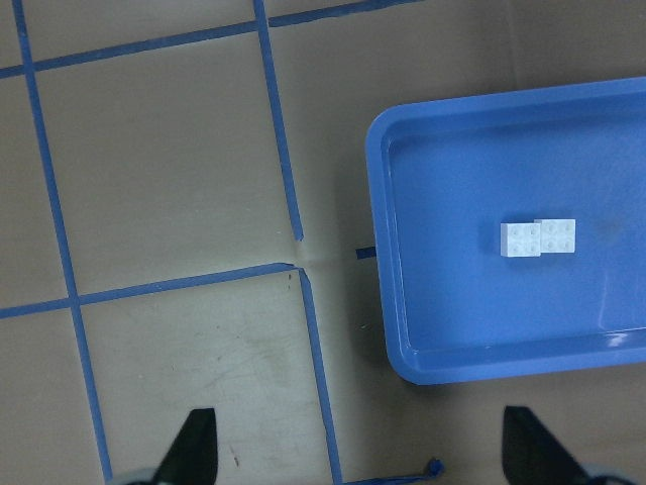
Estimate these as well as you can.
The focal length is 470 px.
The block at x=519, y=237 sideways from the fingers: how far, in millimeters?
Right 171 millimeters.
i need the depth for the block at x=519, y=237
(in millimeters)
449 millimeters.
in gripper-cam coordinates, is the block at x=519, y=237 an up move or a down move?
Up.
